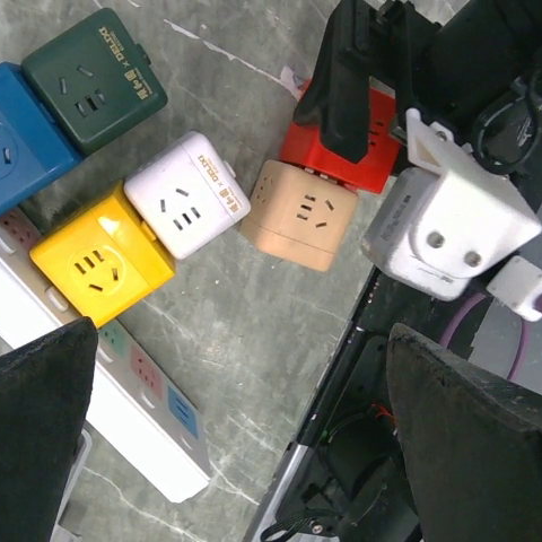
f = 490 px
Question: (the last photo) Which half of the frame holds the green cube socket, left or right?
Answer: Left.

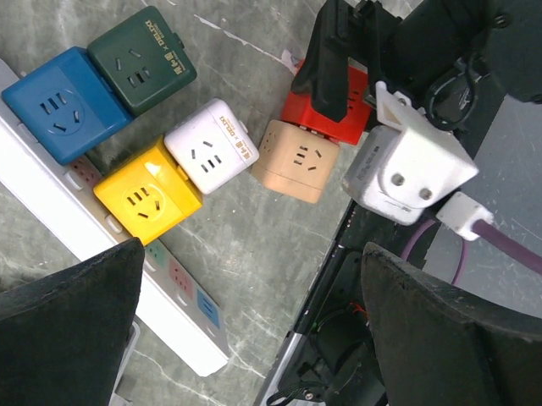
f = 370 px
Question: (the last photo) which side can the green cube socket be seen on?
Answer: Left.

